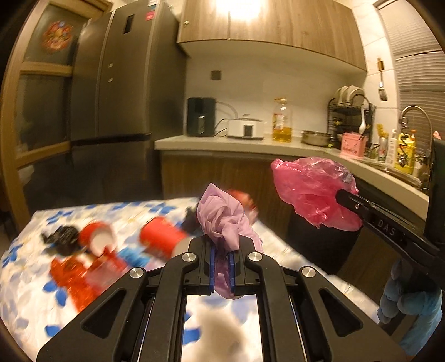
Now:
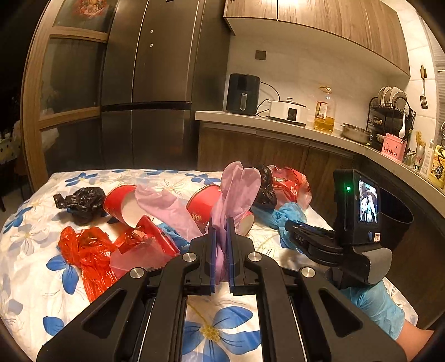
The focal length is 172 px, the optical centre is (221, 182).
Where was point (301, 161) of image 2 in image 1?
[259, 177]
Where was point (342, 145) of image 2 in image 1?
[299, 153]
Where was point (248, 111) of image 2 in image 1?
[206, 133]
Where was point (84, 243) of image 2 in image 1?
[68, 269]
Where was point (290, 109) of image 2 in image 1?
[246, 126]
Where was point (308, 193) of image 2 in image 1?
[254, 210]
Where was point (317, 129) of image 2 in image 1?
[276, 140]
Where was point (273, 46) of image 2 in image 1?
[228, 65]
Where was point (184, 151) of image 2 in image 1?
[148, 180]
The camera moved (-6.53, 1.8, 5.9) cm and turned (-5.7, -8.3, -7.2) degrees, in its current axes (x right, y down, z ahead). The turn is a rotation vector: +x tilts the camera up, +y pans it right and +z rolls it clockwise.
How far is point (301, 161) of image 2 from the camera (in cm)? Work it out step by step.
In image 1: (259, 177)
Lens distortion: too large to triangulate
Estimated depth: about 85.3 cm
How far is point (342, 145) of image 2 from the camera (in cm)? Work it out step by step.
In image 1: (299, 153)
Lens distortion: too large to triangulate
Estimated depth: about 73.5 cm
